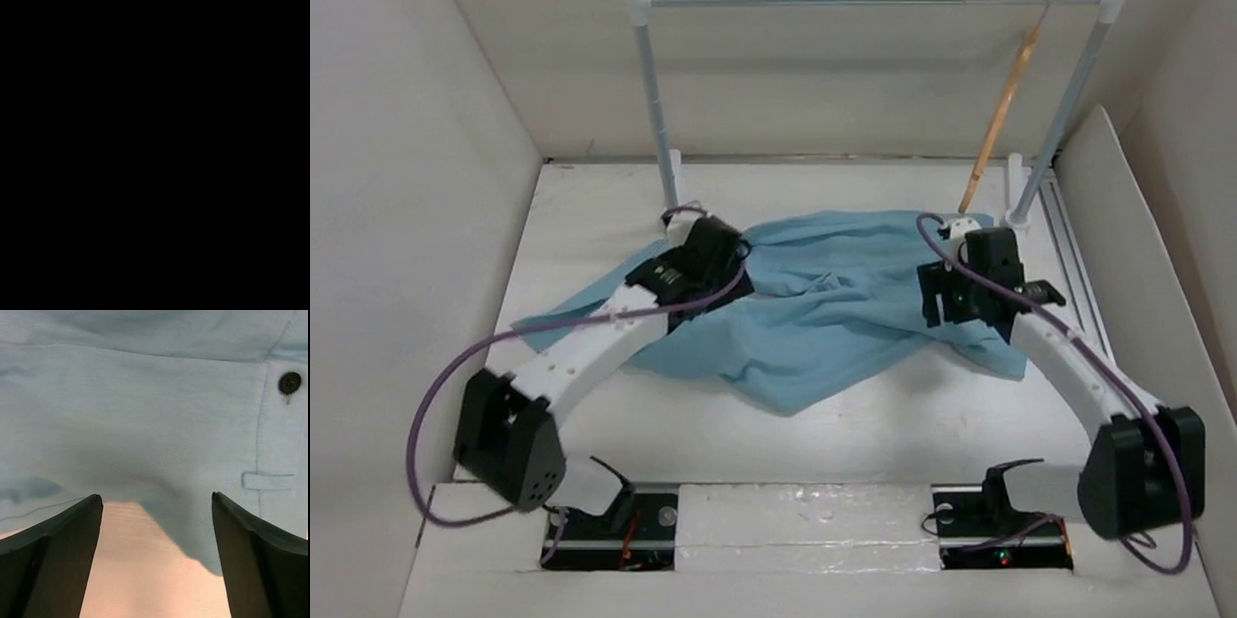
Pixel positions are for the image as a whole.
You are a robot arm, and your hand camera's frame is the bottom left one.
- estimated width of the dark button at pixel (289, 382): 2.1 cm.
- estimated depth of the dark button at pixel (289, 382): 21.9 cm.
